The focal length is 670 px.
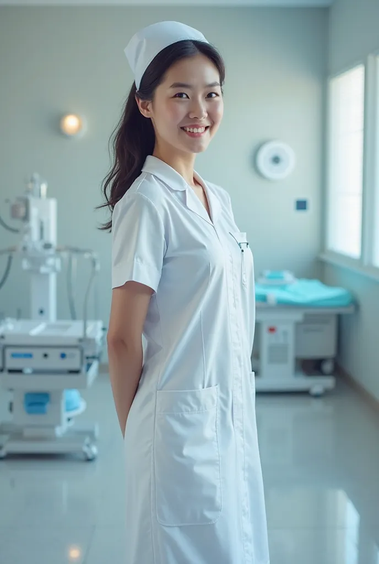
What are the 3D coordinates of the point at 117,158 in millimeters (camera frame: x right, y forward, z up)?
(-155, 1432, 264)

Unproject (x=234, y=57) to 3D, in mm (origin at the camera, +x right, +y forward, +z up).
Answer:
(313, 4676, 1566)

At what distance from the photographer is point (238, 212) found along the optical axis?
4801 millimetres

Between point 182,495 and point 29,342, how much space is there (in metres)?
1.91

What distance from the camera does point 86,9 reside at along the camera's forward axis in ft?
15.2

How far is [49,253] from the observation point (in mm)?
3119

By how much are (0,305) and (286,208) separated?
2.18m

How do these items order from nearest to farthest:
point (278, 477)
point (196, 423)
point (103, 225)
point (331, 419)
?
point (196, 423) → point (103, 225) → point (278, 477) → point (331, 419)

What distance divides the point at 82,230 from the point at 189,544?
146 inches

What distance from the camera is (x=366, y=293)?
407 centimetres

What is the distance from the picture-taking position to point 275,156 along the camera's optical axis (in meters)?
4.73

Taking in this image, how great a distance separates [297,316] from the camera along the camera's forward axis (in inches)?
166

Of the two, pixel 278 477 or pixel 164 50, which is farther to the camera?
pixel 278 477

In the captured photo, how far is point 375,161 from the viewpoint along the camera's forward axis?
153 inches

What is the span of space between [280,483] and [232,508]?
1.75 meters

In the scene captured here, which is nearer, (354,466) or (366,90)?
(354,466)

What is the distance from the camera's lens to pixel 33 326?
10.4 ft

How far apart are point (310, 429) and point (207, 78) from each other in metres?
2.72

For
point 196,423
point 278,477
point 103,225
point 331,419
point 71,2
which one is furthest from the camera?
point 71,2

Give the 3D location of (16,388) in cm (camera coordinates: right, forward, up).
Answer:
(-80, 309, -49)

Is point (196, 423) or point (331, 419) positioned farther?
point (331, 419)

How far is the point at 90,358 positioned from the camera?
3.06 meters

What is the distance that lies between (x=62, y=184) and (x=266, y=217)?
1.47 metres
